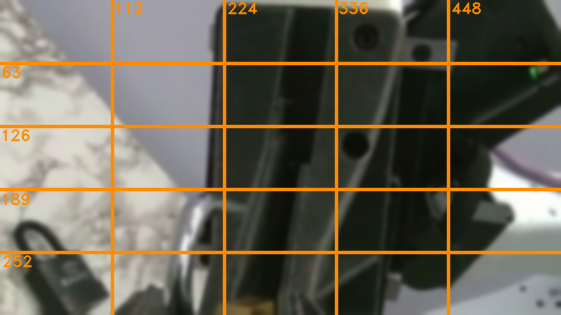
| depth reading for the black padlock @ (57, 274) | 50.3 centimetres |
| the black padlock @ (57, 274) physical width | 4.4 centimetres |
